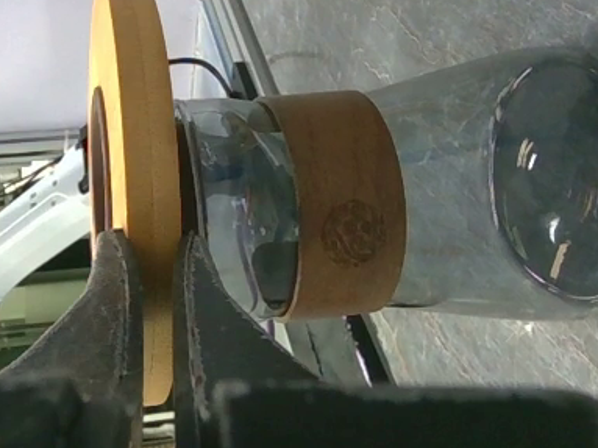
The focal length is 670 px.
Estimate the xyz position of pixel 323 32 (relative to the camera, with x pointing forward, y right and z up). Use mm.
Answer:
(432, 15, 123)

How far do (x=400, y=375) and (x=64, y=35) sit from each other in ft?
2.022

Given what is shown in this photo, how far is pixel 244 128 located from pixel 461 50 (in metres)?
0.141

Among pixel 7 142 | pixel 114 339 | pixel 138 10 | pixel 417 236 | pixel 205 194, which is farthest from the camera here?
pixel 7 142

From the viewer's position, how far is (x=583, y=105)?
22.7cm

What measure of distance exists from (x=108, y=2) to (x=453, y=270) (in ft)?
0.399

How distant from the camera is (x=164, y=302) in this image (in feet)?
0.337

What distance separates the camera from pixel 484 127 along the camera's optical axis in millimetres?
204

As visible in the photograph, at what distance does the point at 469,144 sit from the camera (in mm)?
200

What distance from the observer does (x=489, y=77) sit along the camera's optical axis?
8.64 inches

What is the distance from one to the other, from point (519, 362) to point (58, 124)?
0.767 meters

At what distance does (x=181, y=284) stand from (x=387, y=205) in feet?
0.292

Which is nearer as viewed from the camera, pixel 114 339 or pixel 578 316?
pixel 114 339

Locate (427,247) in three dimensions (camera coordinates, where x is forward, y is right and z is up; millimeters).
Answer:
(196, 34, -6)

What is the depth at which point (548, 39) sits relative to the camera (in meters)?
0.242

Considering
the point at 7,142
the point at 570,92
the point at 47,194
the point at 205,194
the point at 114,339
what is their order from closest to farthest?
the point at 114,339 < the point at 205,194 < the point at 570,92 < the point at 47,194 < the point at 7,142

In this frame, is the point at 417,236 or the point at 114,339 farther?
the point at 417,236

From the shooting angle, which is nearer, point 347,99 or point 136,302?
point 136,302

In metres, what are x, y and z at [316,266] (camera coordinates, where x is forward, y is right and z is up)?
(0.187, 0.004, -0.011)

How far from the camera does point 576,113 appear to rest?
228mm

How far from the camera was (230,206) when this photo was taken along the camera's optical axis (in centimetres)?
17.7

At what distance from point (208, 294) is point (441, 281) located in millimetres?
114

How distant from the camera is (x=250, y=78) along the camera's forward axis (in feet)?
2.005
